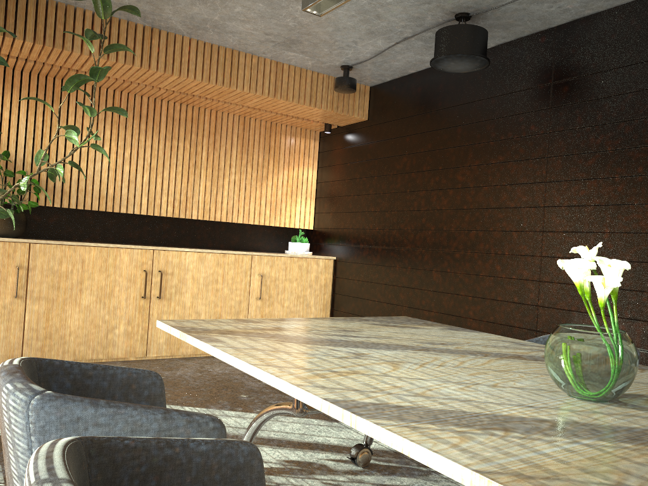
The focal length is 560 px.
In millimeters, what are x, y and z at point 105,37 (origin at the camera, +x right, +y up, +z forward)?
(-1593, 1501, 4088)

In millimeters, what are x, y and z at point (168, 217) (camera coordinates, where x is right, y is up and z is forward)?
(-1993, 327, 7170)

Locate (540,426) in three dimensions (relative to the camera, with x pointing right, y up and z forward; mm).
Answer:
(601, -510, 1557)

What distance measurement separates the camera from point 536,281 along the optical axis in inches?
197

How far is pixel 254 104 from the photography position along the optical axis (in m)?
6.81

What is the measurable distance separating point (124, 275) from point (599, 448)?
5513 millimetres

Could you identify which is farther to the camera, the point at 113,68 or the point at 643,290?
the point at 113,68

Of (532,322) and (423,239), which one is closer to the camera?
(532,322)

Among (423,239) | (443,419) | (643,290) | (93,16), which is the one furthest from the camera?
(423,239)

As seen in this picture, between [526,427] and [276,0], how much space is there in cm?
433

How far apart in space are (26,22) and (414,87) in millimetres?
4006

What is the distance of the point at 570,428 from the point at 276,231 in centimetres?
666

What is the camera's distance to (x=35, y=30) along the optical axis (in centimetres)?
518

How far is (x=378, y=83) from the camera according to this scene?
7076 millimetres

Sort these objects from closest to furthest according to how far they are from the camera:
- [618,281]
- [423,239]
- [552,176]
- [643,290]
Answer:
[618,281] → [643,290] → [552,176] → [423,239]

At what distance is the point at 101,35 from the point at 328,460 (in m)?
3.39

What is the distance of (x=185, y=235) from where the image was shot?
731 centimetres

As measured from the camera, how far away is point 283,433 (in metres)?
4.14

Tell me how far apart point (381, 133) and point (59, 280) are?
4.03 meters

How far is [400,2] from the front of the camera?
15.5ft

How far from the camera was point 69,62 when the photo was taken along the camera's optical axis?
18.4ft

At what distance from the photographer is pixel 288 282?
7244 millimetres

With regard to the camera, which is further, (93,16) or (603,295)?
(93,16)
